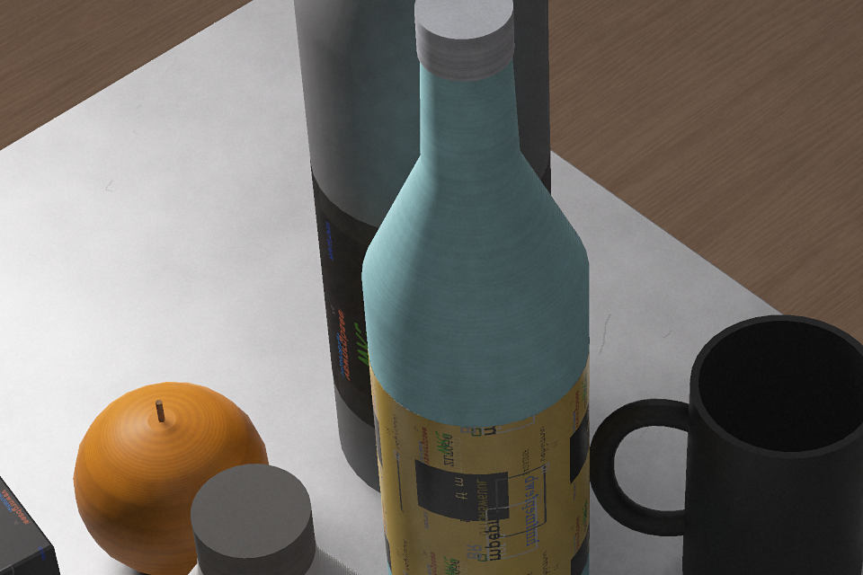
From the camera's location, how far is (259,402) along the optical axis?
1100 millimetres

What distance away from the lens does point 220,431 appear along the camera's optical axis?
100.5cm

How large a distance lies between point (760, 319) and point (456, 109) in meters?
0.204

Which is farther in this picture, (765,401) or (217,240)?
(217,240)

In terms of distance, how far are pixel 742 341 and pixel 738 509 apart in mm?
63

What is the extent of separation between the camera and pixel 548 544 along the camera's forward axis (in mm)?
945

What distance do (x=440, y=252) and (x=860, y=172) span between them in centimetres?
137.5

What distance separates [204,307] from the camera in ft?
3.734

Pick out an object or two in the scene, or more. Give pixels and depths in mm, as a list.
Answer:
- mug (747, 485): 943 mm

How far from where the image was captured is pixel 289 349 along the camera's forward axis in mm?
1119

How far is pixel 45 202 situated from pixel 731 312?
0.309 metres

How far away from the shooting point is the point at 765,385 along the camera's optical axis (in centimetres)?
99.8

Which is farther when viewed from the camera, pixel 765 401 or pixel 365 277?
pixel 765 401

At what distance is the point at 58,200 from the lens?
1187 mm

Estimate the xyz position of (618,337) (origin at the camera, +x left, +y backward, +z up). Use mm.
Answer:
(-79, -1116, -21)

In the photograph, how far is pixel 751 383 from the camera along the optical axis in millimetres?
995

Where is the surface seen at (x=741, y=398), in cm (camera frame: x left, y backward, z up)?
(-11.6, -99.9, -4.2)
